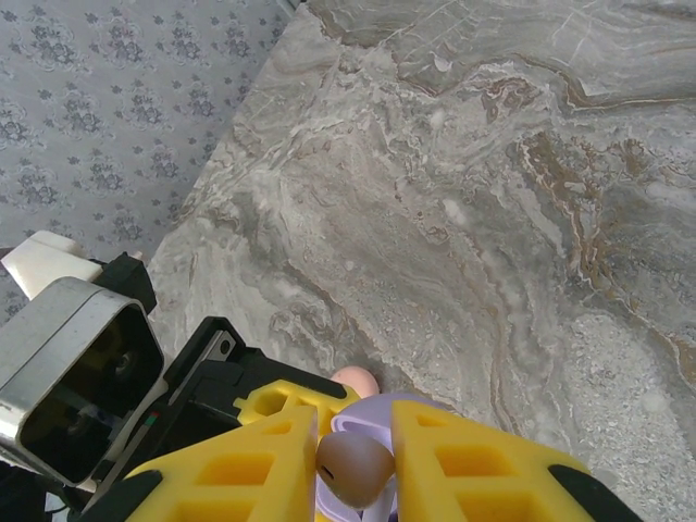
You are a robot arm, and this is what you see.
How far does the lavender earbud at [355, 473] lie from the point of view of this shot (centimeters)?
8.8cm
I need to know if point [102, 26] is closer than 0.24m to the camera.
no
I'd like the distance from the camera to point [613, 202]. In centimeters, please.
30.4cm
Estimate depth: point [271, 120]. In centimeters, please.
60.0cm
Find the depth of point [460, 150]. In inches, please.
15.6in
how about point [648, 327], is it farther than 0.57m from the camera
no
